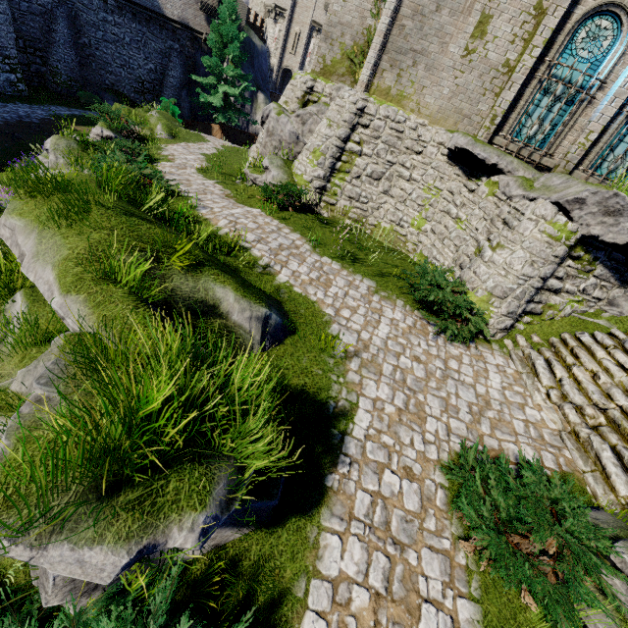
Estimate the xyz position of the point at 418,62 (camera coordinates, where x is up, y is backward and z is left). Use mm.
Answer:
(8924, -11133, -3705)

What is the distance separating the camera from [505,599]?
3951 mm

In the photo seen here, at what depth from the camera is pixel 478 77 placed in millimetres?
10859

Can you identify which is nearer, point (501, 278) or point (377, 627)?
point (377, 627)

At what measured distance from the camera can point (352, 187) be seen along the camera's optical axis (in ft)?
41.8

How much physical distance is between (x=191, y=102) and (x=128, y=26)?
6.66 metres

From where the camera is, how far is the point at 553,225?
7.73 m

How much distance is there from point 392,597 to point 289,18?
2113 inches

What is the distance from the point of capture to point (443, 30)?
10.6 m

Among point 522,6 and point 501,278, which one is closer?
point 501,278

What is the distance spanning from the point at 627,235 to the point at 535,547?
287 inches

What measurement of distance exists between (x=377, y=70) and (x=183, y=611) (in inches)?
592

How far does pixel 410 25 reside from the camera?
10.7 metres

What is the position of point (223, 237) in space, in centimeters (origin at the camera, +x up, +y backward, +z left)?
(202, -836, 242)

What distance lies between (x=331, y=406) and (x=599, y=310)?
879 cm

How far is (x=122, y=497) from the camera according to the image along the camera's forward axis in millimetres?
2197

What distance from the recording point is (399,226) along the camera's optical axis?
1245 cm

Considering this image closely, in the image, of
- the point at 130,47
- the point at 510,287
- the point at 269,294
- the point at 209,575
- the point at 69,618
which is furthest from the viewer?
the point at 130,47

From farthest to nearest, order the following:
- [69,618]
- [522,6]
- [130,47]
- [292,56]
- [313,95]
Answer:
1. [292,56]
2. [130,47]
3. [313,95]
4. [522,6]
5. [69,618]

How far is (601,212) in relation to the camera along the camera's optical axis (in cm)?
735

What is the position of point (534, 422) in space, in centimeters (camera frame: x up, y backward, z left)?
(-220, -638, -448)

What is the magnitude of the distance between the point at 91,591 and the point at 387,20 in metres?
15.4
